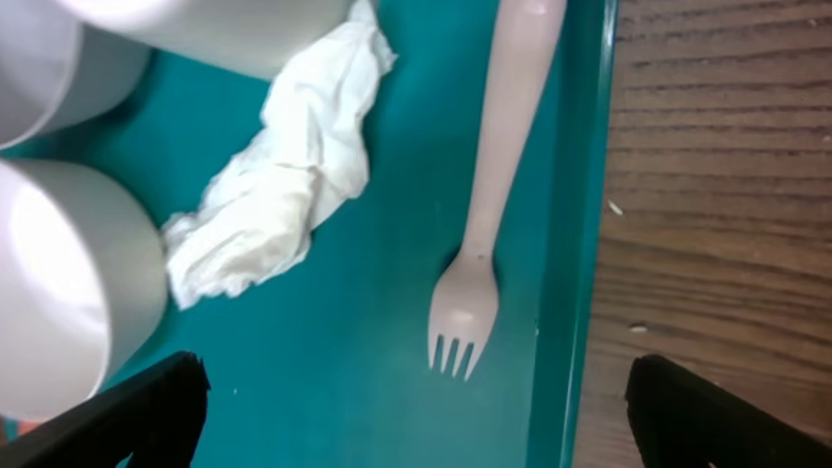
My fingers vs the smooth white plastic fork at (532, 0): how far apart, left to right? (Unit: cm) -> Something like 3.8 centimeters to the right.
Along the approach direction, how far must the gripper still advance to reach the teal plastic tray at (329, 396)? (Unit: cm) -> About 8.9 centimeters along the axis.
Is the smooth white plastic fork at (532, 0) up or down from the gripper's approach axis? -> Move up.
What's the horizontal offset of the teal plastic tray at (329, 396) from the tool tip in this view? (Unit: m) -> From here, 0.041 meters to the left.
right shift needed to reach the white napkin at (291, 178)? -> no
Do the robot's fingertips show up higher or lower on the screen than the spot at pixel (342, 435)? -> In the shot, the robot's fingertips appear higher than the spot at pixel (342, 435).
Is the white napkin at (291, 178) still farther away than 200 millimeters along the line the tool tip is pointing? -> no
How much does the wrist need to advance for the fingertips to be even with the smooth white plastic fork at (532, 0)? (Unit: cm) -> Still 9.6 centimeters.
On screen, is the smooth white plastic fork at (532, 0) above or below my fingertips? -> The smooth white plastic fork at (532, 0) appears above the fingertips in the frame.
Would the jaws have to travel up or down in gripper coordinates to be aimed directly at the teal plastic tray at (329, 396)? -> Go down.
